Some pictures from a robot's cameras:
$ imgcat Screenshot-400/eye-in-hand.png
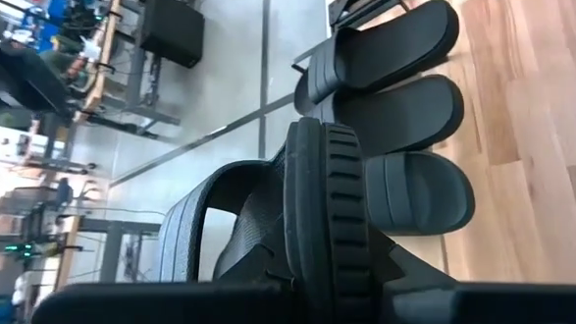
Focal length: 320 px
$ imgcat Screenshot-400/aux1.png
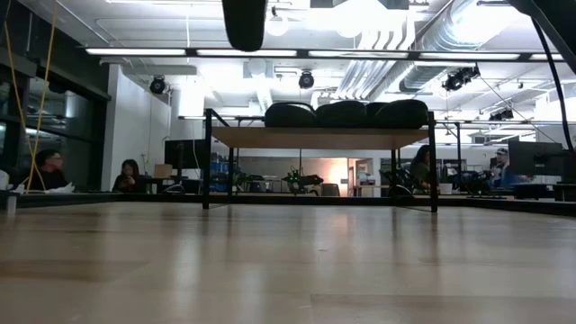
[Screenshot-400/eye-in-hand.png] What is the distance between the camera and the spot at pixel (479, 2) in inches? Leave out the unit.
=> 20.3
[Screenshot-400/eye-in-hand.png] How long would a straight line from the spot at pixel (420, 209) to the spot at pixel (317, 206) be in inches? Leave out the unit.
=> 11.4
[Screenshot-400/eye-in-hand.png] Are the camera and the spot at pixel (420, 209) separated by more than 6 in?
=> Yes
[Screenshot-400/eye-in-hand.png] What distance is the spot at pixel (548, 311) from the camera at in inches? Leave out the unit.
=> 1.3
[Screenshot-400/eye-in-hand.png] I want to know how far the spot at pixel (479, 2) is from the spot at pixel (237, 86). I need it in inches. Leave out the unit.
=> 95.5
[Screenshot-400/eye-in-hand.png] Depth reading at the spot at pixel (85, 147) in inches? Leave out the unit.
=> 203.8
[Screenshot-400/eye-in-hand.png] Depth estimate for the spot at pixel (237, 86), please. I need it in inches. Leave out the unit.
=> 109.8
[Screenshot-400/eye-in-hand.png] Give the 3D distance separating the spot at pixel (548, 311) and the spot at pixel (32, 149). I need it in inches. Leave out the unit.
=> 234.9
